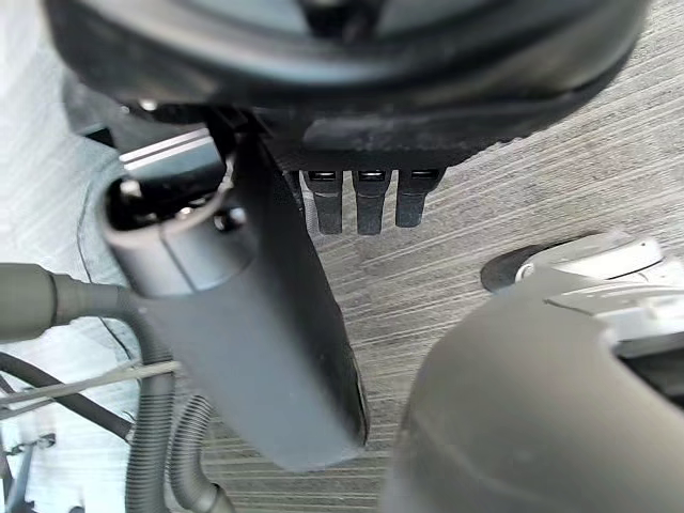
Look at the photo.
(1) What's the depth to the spot at pixel x=625, y=112 (cm)?
Solution: 50.9 centimetres
(2) Give an estimate of the distance between the spot at pixel x=592, y=46 and the spot at pixel x=625, y=112. I need it in cm.
Solution: 65.2 centimetres
(3) Is the spot at pixel x=592, y=46 or the spot at pixel x=554, y=167 the nearer one?
Solution: the spot at pixel x=592, y=46
(4) Camera-to-spot at pixel x=574, y=384 range (cm)?
Solution: 6.7 centimetres
(5) For this image, determine the depth of the spot at pixel x=463, y=231. I need it in cm.
Solution: 61.8 centimetres
